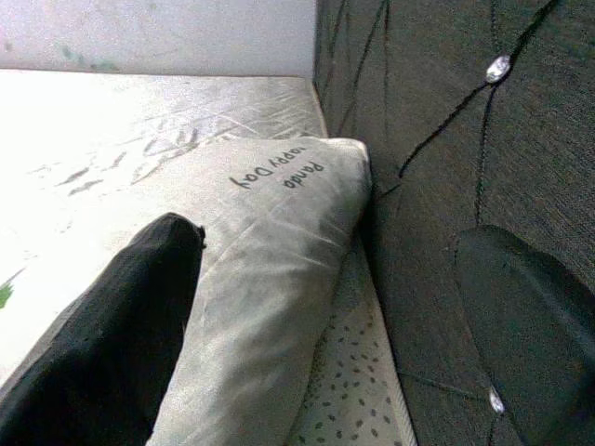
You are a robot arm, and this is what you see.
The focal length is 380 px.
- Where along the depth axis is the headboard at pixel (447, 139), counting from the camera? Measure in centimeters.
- 31.3 centimeters from the camera.
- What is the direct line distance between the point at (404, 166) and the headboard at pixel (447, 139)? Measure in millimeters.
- Somewhere around 101 millimeters.
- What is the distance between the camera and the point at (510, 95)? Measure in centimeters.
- Around 23.3 centimeters.
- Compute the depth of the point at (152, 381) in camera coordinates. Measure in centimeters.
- About 7.2 centimeters from the camera.
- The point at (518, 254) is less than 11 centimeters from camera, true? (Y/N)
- Y
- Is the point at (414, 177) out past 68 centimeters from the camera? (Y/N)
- N
